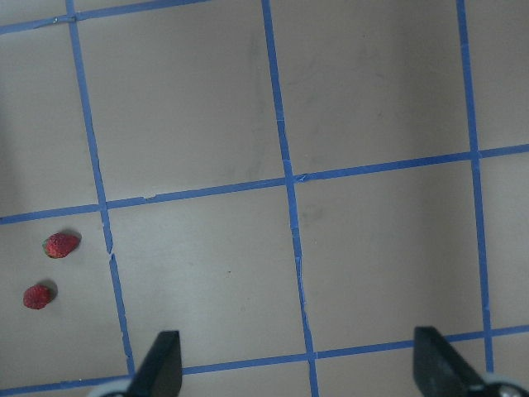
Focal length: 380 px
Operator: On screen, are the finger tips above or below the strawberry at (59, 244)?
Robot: below
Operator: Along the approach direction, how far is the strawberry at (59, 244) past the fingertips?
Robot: around 31.3 centimetres
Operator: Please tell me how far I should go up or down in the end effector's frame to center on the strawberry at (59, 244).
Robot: down: 3.1 centimetres
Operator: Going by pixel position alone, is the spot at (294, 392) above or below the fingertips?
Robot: below
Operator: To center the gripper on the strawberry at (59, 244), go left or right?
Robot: left
